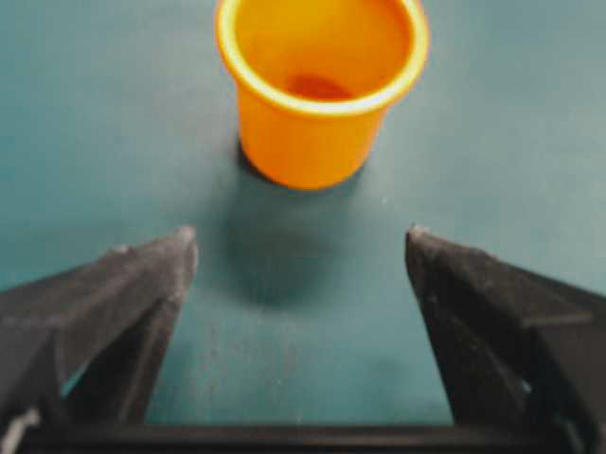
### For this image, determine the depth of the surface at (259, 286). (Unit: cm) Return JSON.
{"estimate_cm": 20.0}

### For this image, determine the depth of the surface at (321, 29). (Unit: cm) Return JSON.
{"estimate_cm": 20.3}

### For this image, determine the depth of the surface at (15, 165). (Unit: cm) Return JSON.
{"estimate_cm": 21.0}

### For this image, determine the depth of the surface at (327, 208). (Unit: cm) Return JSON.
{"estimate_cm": 21.2}

